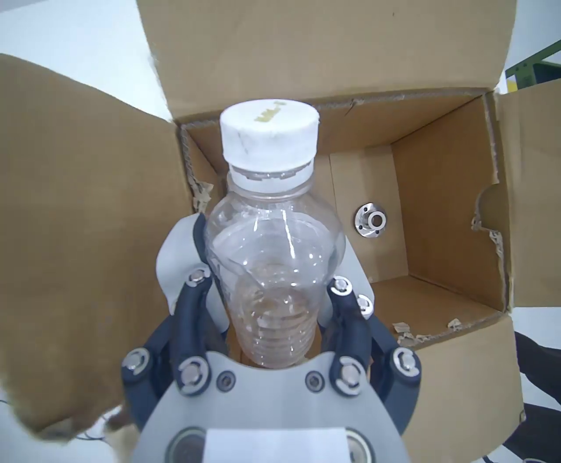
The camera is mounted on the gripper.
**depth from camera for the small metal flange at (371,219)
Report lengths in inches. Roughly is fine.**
Around 14 inches.

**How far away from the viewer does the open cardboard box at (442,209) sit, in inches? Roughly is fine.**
Around 11 inches.

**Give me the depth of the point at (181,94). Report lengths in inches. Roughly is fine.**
Around 6 inches.

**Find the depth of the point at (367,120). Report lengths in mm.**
Around 219 millimeters.

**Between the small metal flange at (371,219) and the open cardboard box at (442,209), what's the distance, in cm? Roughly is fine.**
Around 10 centimeters.

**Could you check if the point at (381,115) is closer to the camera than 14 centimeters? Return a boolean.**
False

